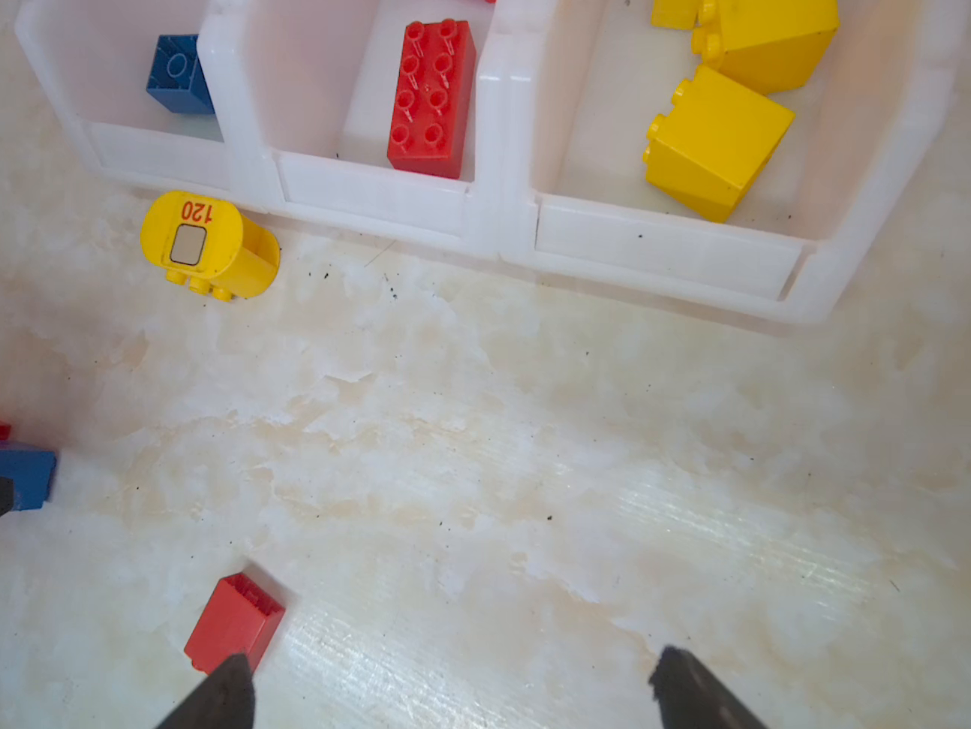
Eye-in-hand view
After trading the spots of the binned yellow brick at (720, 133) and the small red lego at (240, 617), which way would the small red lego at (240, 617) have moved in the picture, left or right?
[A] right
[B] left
A
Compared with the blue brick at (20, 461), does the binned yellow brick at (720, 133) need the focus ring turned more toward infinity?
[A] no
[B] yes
A
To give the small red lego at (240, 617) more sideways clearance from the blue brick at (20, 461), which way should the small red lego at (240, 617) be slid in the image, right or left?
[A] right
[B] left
A
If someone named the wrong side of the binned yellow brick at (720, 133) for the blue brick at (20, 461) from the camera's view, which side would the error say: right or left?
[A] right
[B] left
A
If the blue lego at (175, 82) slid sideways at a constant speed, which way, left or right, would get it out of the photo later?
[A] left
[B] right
B
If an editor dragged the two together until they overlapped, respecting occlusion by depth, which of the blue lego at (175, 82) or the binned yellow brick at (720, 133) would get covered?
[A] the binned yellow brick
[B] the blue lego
B
